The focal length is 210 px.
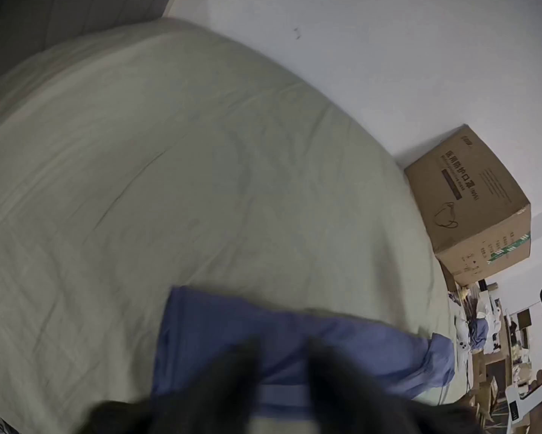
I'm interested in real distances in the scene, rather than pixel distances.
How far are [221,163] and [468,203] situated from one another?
0.982 metres

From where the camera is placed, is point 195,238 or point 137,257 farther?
point 195,238

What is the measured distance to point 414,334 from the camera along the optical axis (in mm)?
354

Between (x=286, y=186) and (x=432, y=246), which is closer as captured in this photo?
(x=286, y=186)

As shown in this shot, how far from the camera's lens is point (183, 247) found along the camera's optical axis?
207 millimetres

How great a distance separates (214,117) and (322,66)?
0.752m

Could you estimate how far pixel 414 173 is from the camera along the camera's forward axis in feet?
3.367

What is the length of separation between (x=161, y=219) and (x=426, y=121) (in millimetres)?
1245

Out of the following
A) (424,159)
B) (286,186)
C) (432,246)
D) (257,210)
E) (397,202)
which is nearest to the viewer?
(257,210)

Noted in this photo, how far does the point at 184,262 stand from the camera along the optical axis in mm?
199

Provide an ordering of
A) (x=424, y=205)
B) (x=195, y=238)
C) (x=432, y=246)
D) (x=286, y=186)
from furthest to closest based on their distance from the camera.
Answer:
(x=424, y=205)
(x=432, y=246)
(x=286, y=186)
(x=195, y=238)

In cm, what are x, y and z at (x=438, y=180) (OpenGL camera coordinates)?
(83.6, 21.2, -85.8)

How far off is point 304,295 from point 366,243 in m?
0.217

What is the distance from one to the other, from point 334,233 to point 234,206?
181 millimetres

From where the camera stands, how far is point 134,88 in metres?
0.283

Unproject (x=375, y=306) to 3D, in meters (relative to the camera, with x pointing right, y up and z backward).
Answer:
(0.184, -0.154, -0.323)

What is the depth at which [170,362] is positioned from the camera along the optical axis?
5.30 inches

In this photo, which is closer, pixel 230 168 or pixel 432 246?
pixel 230 168

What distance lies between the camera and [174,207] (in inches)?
8.81

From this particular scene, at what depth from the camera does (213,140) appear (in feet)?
1.030

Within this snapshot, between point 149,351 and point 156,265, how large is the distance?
7.9 centimetres

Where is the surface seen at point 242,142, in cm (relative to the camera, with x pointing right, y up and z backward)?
(-4.9, 12.6, -34.7)

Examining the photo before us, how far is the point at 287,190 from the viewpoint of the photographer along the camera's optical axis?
1.130 ft
